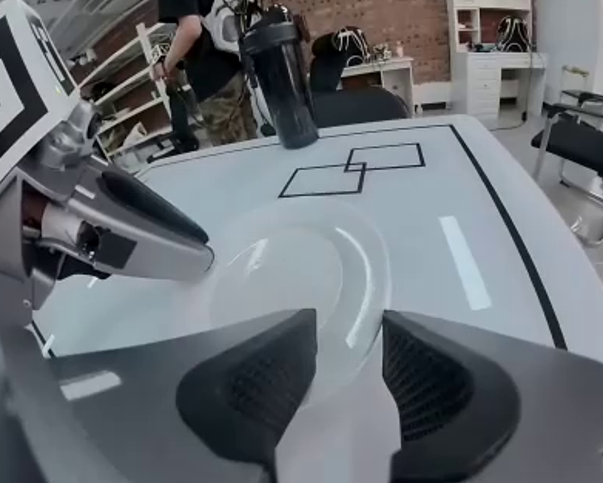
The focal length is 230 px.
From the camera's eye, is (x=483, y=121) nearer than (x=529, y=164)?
No

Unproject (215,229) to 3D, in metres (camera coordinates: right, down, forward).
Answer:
(-0.096, -0.012, 0.261)

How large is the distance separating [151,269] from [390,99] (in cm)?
75.0

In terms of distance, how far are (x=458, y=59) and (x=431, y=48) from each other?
467mm

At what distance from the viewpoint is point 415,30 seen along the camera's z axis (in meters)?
1.835

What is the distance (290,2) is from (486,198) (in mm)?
3332

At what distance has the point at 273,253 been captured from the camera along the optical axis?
0.523 ft

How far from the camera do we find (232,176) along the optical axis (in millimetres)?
353

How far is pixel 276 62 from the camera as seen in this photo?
267 millimetres

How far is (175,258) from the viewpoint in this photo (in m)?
0.142

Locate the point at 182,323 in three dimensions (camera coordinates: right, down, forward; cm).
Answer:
(-9.3, 6.5, 17.9)

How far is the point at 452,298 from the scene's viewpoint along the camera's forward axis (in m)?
0.125

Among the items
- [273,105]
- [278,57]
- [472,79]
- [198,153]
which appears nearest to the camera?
[278,57]

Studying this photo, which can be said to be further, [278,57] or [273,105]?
[273,105]

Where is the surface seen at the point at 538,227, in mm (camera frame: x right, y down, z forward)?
(181, -2, 125)

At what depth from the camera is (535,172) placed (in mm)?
806

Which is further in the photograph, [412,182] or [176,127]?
[176,127]

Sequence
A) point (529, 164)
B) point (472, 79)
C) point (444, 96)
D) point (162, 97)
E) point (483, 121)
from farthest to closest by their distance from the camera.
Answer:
point (162, 97) > point (444, 96) > point (483, 121) > point (472, 79) > point (529, 164)

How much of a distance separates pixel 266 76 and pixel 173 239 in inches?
10.78

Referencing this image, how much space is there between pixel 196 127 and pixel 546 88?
490.2 centimetres

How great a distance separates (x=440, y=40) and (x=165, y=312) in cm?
340.1

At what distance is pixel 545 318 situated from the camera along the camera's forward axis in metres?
0.090

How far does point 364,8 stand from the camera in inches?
71.62
